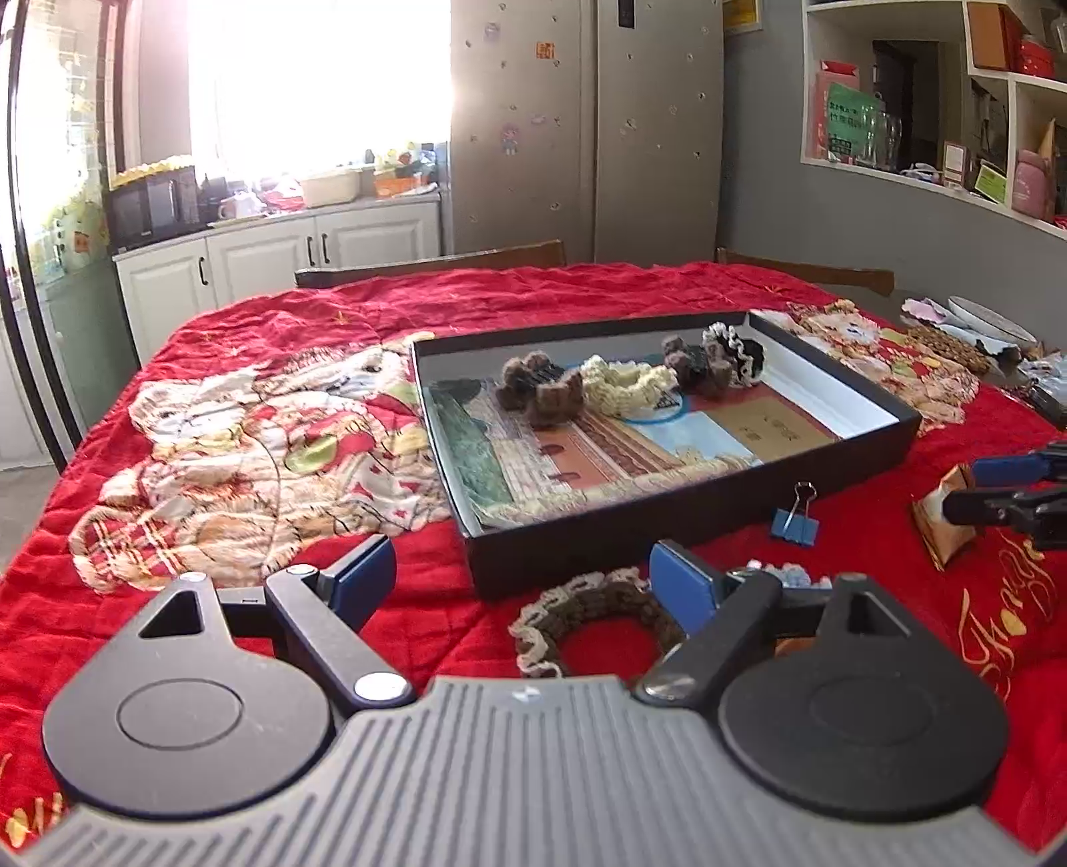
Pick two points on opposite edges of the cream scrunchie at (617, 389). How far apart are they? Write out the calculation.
Physical size ≈ 5.5 cm
Opposite edges: (582, 382), (662, 394)
Size in pixels = √((662 − 582)² + (394 − 382)²) = 81 px
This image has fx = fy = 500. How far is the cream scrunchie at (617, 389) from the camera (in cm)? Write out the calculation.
Distance from the camera = focal length × physical size / size in pixels = 500 × 5.5 / 81 = 34.0 cm
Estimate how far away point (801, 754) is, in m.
0.042
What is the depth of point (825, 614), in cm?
7.1
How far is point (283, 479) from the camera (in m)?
0.286
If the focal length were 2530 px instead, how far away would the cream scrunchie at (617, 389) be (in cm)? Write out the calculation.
Distance from the camera = focal length × physical size / size in pixels = 2530 × 5.5 / 81 = 171.8 cm
